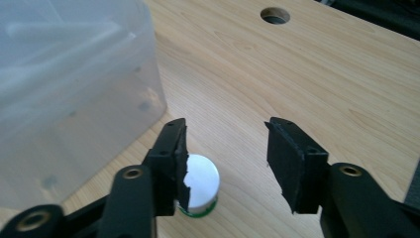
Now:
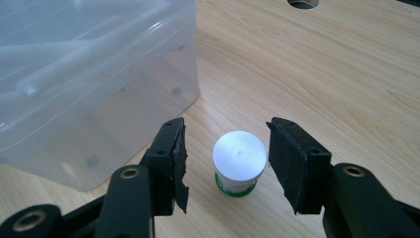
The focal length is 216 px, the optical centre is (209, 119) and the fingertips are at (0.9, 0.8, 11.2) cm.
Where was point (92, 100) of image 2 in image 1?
[38, 126]
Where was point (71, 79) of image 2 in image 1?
[10, 107]
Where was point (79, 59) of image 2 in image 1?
[18, 86]
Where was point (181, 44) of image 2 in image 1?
[138, 66]
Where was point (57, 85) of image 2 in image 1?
out of view
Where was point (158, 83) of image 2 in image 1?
[118, 104]
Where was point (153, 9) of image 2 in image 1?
[103, 33]
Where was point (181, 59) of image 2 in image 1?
[141, 80]
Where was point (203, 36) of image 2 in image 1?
[174, 49]
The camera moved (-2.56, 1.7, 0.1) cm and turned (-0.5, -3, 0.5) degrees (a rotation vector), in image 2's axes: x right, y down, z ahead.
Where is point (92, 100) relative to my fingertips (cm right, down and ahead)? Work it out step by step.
In image 1: (38, 126)
Lens distortion: small
With the camera's turn undone = (38, 126) rotated by (0.5, 3, -0.5) degrees = (56, 125)
Disparity in x = 56 - 92 = -36 px
Pixels from centre = 56 - 209 = -153 px
Depth = (focal length × move right - pixels from centre × move ahead) / disparity = (216 × (-2.56) - (-153) × 0.1) / (-36) = (-552.96 - (-15.3)) / (-36) = -537.66 / (-36) = 14.9 cm
Right of the camera = (x - centre x) × depth / focal length = (92 - 209) × 14.9 / 216 = -8.1 cm
Down from the camera = (y - centre y) × depth / focal length = (100 - 119) × 14.9 / 216 = -1.3 cm
Offset = (right, down, depth) - fingertips = (-8.1, -1.3, 14.9) - (0.9, 0.8, 11.2) = (-9.0, -2.1, 3.7) cm
Would closing now pinch that exact spot? no
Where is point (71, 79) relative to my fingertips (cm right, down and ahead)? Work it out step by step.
In image 1: (10, 107)
Lens distortion: small
With the camera's turn undone = (10, 107) rotated by (0.5, 3, -0.5) degrees = (30, 107)
Disparity in x = 30 - 71 = -41 px
Pixels from centre = 30 - 209 = -179 px
Depth = (focal length × move right - pixels from centre × move ahead) / disparity = (216 × (-2.56) - (-179) × 0.1) / (-41) = (-552.96 - (-17.9)) / (-41) = -535.06 / (-41) = 13.1 cm
Right of the camera = (x - centre x) × depth / focal length = (71 - 209) × 13.1 / 216 = -8.4 cm
Down from the camera = (y - centre y) × depth / focal length = (79 - 119) × 13.1 / 216 = -2.4 cm
Offset = (right, down, depth) - fingertips = (-8.4, -2.4, 13.1) - (0.9, 0.8, 11.2) = (-9.3, -3.2, 1.9) cm
Would closing now pinch that exact spot? no
